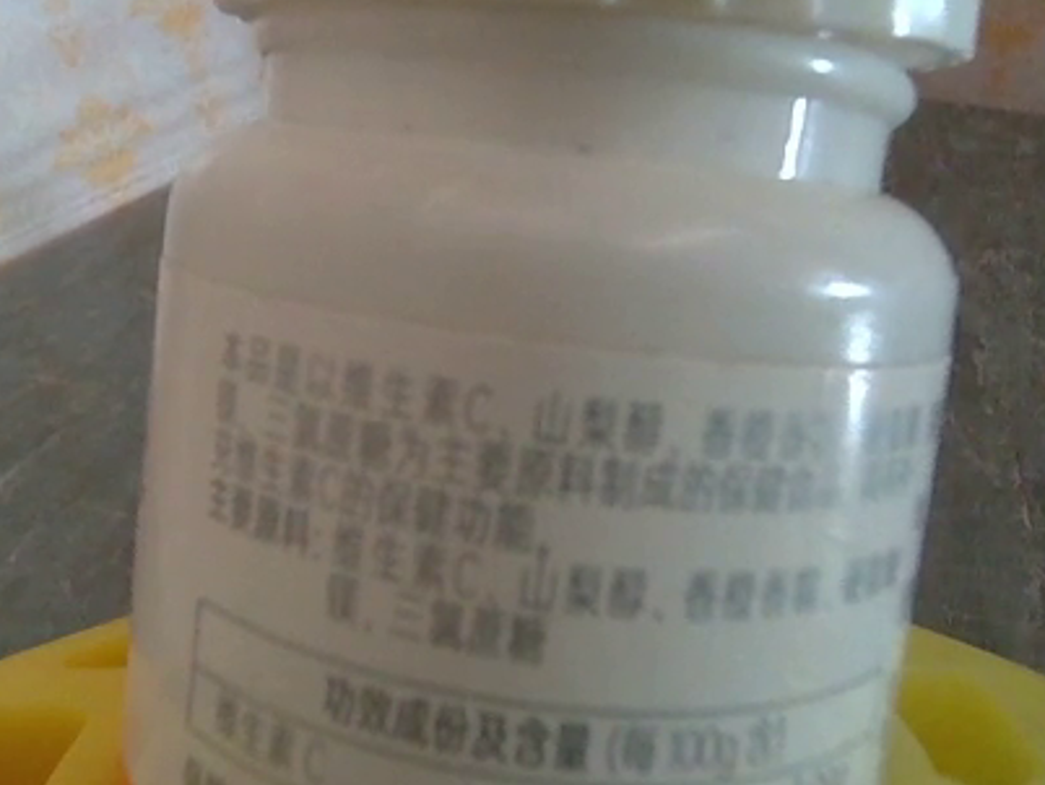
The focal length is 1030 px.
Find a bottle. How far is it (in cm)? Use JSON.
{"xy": [526, 411], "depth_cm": 4.8}
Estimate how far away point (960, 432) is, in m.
0.33
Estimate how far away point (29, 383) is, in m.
0.42
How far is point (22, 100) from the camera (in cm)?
51.2
